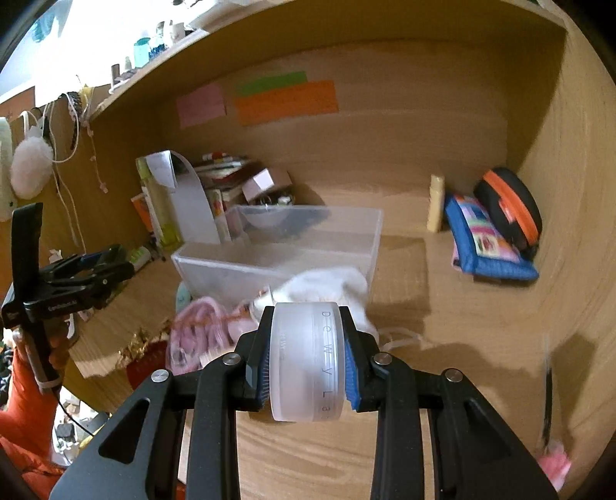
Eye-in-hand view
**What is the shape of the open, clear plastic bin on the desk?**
Rectangular

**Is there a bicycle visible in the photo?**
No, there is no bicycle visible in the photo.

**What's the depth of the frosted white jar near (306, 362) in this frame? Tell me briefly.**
It's roughly 8.2 centimeters from the lens.

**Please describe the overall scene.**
The photo shows a wooden desk with a curved shelf above it, holding a clear plastic bin, a pile of books and papers, and various small items. In the foreground, a black gripper holds a translucent white object. Another black device and a person's orange sleeve can be seen at the left.

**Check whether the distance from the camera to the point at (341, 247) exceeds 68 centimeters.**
no

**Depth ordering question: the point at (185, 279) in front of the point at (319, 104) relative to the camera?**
yes

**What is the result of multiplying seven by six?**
Forty-two

